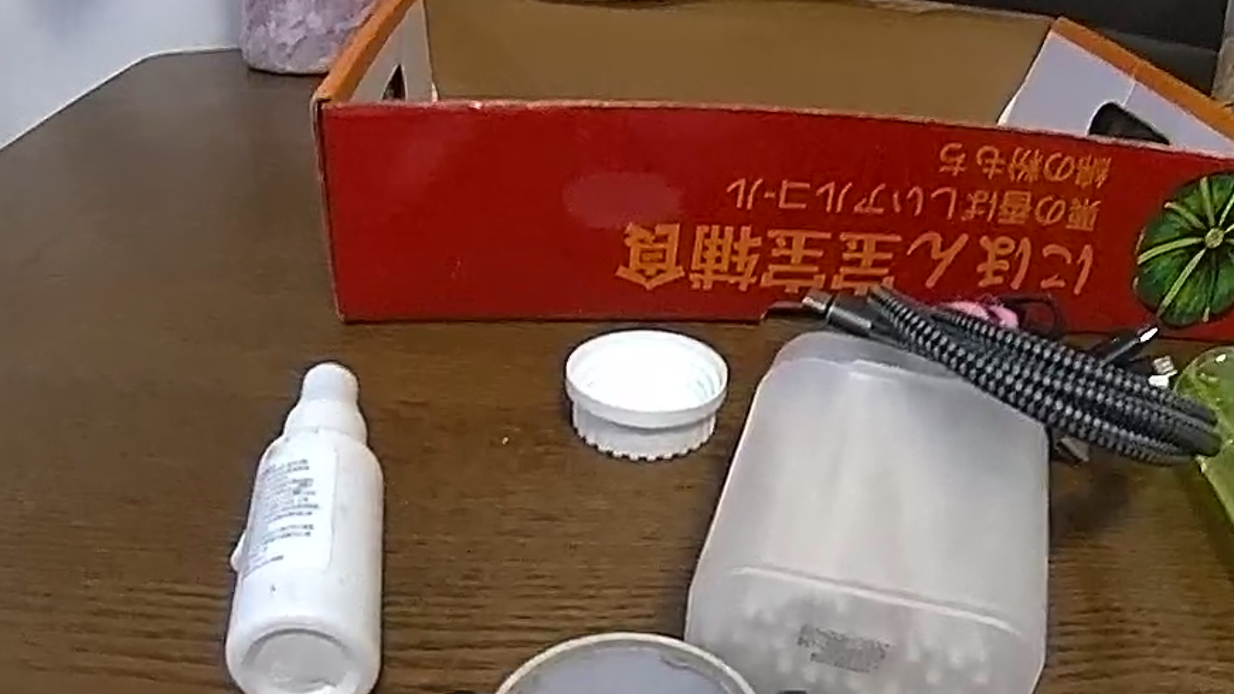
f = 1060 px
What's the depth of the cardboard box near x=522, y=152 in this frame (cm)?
28.6
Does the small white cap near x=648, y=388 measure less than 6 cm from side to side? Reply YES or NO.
YES
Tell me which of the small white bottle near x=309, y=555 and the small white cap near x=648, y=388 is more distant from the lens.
small white cap
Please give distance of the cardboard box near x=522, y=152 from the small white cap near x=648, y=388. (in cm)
8.0
